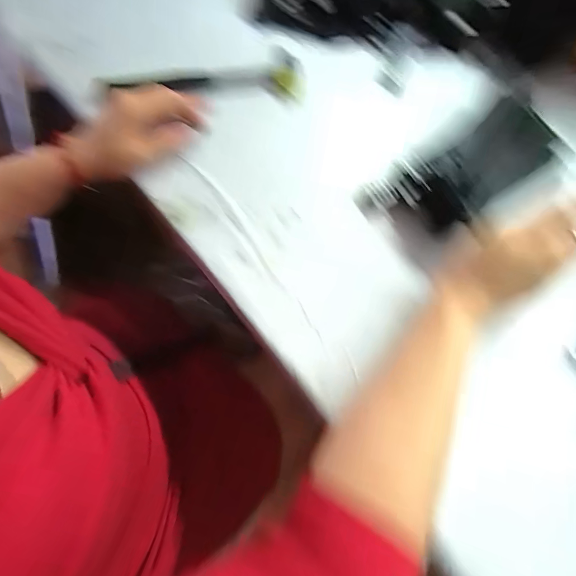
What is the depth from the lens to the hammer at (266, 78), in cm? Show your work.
Edge pixels: (101, 81), (302, 93)
Real size parallel to the image plane ≈ 24.1 cm
Apparent size = √((302 - 101)² + (93 - 81)²) = 201 px
Focal length ≈ 360 px
Distance = focal length · real size / apparent size = 360 · 24.1 / 201 = 43.2 cm
